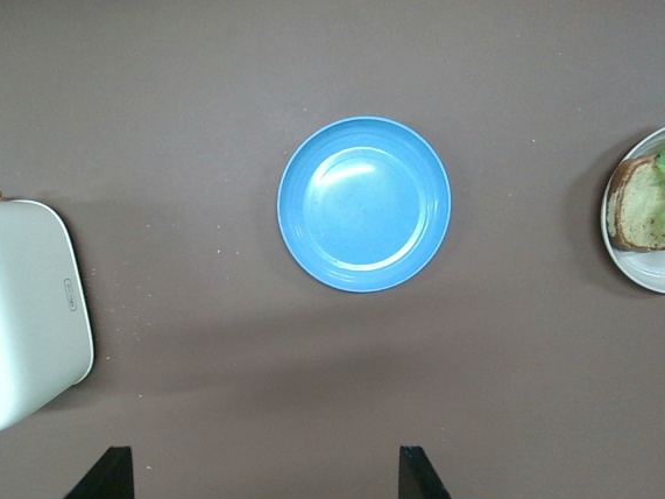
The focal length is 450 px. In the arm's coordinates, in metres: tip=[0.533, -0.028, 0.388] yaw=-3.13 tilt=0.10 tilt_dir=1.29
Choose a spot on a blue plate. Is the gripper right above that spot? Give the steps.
Blue plate: pixel (363, 203)
Spot straight below the gripper: (297, 275)
Gap right in the picture ≈ 0.079 m
Gap up in the picture ≈ 0.086 m
Picture right, in the arm's axes = (cos(yaw), sin(yaw)) = (cos(-3.13), sin(-3.13)) = (-1.000, -0.012)
Picture up, in the arm's axes = (-sin(yaw), cos(yaw)) = (0.012, -1.000)
Move = gap right · picture right + gap up · picture up = 0.079 · (-1.000, -0.012) + 0.086 · (0.012, -1.000) = (-0.078, -0.087) m
Goal = tip + move = (0.533, -0.028) + (-0.078, -0.087) = (0.455, -0.115) m
Distance to move = √((-0.078)² + (-0.087)²) = 0.117 m
Lined up (within 0.02 m)? 0.117 ≥ 0.02, so no
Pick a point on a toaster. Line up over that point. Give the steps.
Toaster: pixel (4, 309)
Spot straight below the gripper: (297, 275)
Gap right in the picture ≈ -0.263 m
Gap up in the picture ≈ -0.002 m
Picture right, in the arm's axes = (cos(yaw), sin(yaw)) = (cos(-3.13), sin(-3.13)) = (-1.000, -0.012)
Picture up, in the arm's axes = (-sin(yaw), cos(yaw)) = (0.012, -1.000)
Move = gap right · picture right + gap up · picture up = -0.263 · (-1.000, -0.012) + (-0.002) · (0.012, -1.000) = (0.263, 0.005) m
Goal = tip + move = (0.533, -0.028) + (0.263, 0.005) = (0.796, -0.023) m
Distance to move = √(0.263² + 0.005²) = 0.263 m
Lined up already (within 0.02 m)? 0.263 ≥ 0.02, so no
